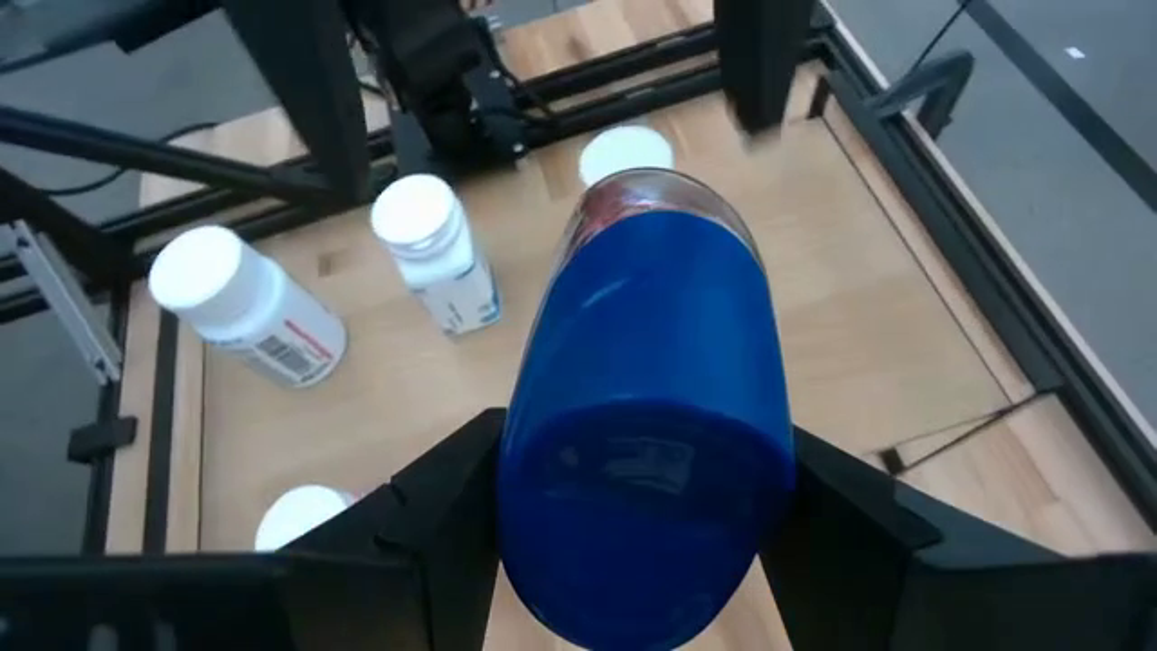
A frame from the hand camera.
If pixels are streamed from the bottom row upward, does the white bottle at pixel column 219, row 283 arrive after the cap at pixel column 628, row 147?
no

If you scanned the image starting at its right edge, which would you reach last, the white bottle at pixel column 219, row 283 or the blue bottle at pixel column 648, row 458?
the white bottle

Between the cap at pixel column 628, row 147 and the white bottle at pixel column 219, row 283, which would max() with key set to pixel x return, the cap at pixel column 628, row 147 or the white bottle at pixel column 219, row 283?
the cap

